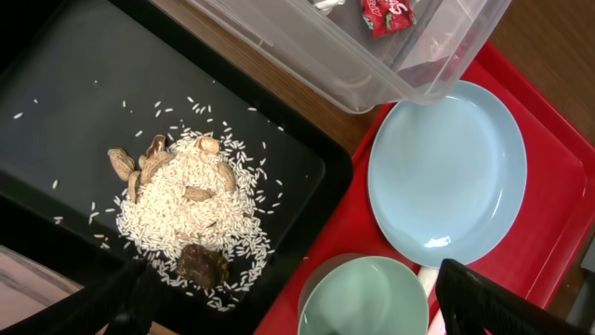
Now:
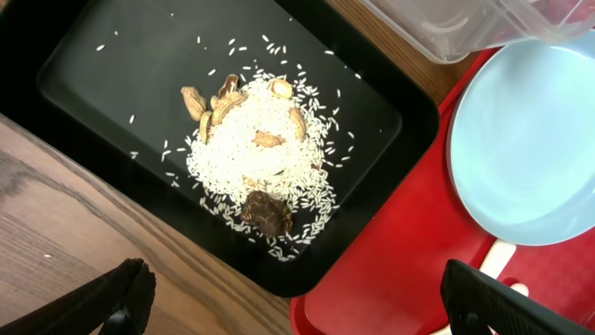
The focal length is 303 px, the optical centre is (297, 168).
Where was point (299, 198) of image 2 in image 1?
[235, 247]
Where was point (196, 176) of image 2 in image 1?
[127, 235]
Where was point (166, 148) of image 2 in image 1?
[94, 210]
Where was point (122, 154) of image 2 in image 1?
[44, 220]
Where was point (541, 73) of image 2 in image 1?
[438, 117]
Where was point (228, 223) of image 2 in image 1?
[163, 280]
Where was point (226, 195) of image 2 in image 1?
[160, 252]
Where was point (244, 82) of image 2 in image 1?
[171, 141]
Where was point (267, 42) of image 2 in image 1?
[192, 103]
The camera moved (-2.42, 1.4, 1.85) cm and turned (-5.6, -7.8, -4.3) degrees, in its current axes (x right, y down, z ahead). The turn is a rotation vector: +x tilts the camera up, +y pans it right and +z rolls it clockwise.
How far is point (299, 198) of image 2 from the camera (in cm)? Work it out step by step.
In image 1: (235, 247)
Lens distortion: small
With the camera's turn undone = (235, 247) rotated by (5.6, 7.8, 4.3) degrees = (273, 212)
Shift in x = 273 - 299 = -26 px
Pixels from centre = 273 - 297 = -24 px
Depth = (focal length × move right - pixels from centre × move ahead) / shift = (303 × (-2.42) - (-24) × 1.85) / (-26) = (-733.26 - (-44.4)) / (-26) = -688.86 / (-26) = 26.5 cm
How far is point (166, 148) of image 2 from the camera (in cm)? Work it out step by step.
In image 1: (94, 210)
Lens distortion: small
With the camera's turn undone = (94, 210) rotated by (5.6, 7.8, 4.3) degrees = (149, 166)
Shift in y = 166 - 148 = 18 px
Pixels from centre = 166 - 168 = -2 px
Depth = (focal length × move down - pixels from centre × move ahead) / shift = (303 × 1.4 - (-2) × 1.85) / 18 = (424.2 - (-3.7)) / 18 = 427.9 / 18 = 23.8 cm
